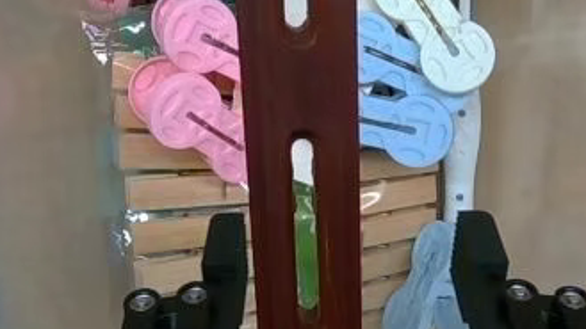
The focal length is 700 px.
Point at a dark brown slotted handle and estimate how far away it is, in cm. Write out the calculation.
Pixel: (300, 77)
Opposite edges: (243, 67), (355, 65)
Apparent span = sqrt((355 - 243)^2 + (67 - 65)^2) = 112 px
Real span: about 1.9 cm
Distance from the camera = focal length * real span / apparent span = 700 * 1.9 / 112 = 11.9 cm
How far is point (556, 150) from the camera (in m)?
0.297
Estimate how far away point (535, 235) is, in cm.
30.9
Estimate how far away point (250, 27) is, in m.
0.119
